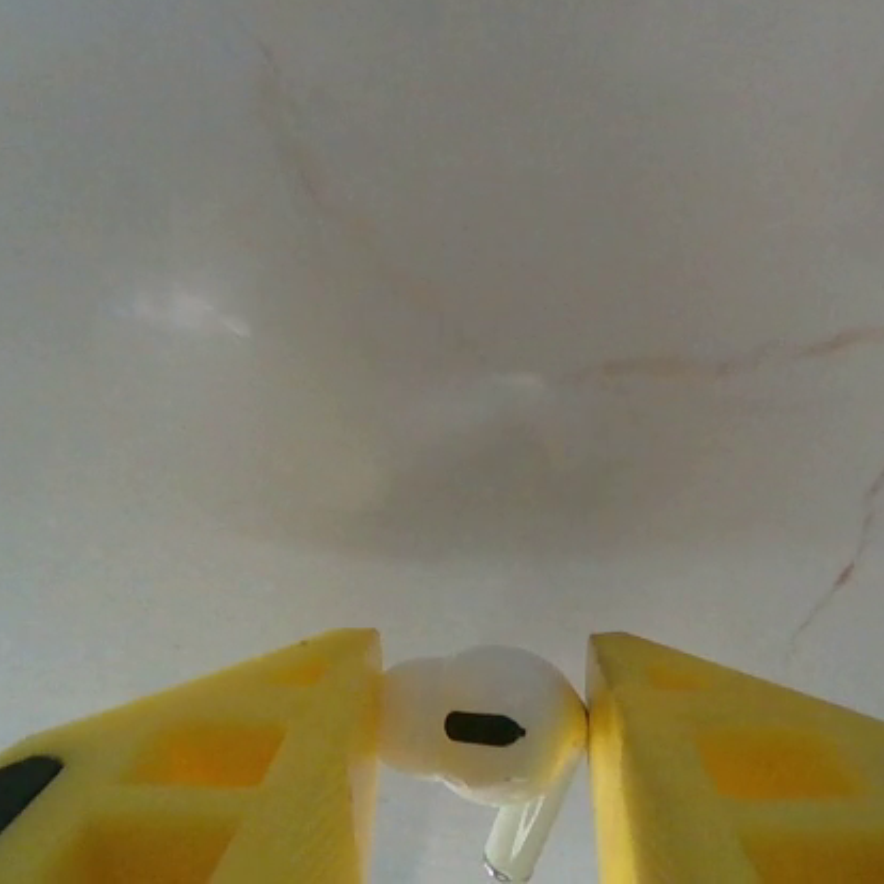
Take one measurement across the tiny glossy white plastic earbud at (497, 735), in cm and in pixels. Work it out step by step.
Actual size: about 1.6 cm
Endpoints: (447, 785), (561, 675)
Apparent size = sqrt((561 - 447)^2 + (785 - 675)^2) = 158 px
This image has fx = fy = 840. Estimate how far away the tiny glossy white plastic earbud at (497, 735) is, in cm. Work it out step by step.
Distance = focal length * actual size / apparent size = 840 * 1.6 / 158 = 8.5 cm
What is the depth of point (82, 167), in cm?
7.8
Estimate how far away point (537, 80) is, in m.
0.074
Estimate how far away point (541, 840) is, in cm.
9.5
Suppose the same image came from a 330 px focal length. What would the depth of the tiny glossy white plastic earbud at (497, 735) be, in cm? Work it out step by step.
Distance = focal length * actual size / apparent size = 330 * 1.6 / 158 = 3.3 cm
